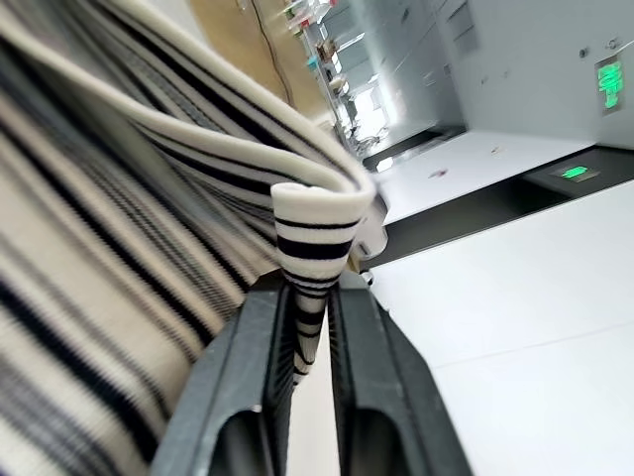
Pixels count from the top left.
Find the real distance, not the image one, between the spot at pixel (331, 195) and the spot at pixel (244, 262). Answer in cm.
About 6.4 cm, straight-line.
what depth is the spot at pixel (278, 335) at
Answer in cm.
About 6.3 cm.
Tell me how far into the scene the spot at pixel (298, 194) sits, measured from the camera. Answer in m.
Roughly 0.062 m from the viewpoint.
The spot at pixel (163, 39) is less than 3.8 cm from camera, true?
No
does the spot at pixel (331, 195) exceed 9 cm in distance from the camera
No
